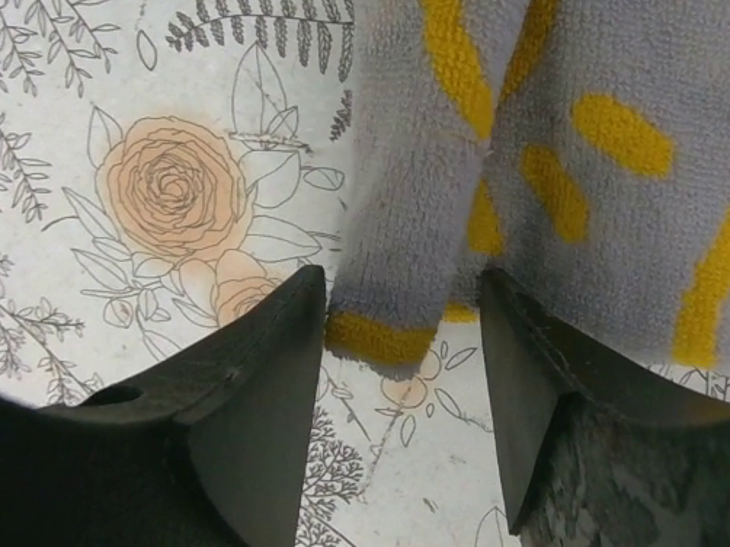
To get my fingers lined up with the towel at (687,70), which way and how far do I move sideways, in centimetres? Just the number. Count right as positive.
=> 5.7
Estimate how far from the lens the towel is. I need it in centimetres. Just the number.
=> 12.5
